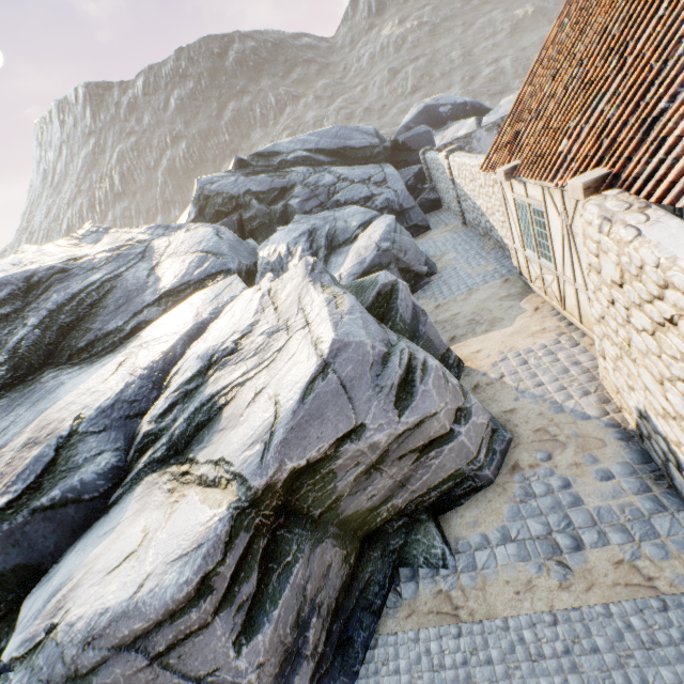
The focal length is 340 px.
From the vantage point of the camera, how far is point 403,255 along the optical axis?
11344 mm

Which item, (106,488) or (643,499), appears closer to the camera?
(643,499)

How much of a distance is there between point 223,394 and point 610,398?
19.7ft

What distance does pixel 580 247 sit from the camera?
5742mm

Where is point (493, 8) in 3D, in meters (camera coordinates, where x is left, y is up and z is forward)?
(-29.76, 65.73, 67.31)

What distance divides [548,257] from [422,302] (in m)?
4.17

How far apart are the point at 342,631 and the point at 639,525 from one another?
144 inches

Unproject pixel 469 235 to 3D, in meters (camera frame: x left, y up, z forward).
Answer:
(-5.27, 4.39, 14.12)

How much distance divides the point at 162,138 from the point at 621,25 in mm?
96437

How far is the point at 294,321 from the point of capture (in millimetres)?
5316

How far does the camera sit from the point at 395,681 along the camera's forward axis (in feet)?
12.1

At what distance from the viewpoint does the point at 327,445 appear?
381 cm

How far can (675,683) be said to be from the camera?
9.55 ft

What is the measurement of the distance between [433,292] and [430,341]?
15.7ft

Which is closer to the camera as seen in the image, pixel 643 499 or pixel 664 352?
pixel 664 352

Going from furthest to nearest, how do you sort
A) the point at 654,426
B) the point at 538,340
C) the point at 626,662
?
the point at 538,340
the point at 654,426
the point at 626,662

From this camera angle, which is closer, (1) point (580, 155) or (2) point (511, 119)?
(1) point (580, 155)

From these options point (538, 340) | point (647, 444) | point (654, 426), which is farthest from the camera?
point (538, 340)

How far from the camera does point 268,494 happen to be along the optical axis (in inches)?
144

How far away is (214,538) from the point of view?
10.7 feet

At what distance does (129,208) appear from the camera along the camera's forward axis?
76062mm

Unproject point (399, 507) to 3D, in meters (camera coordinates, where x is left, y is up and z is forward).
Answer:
(-0.76, -2.20, 4.56)

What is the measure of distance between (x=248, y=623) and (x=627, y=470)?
4.84 m
